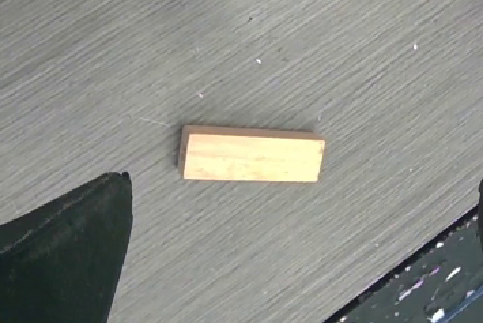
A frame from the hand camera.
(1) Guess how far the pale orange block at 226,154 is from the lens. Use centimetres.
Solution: 29.7 centimetres
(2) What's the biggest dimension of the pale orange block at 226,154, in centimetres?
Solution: 7.6 centimetres
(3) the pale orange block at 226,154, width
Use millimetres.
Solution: 27 millimetres
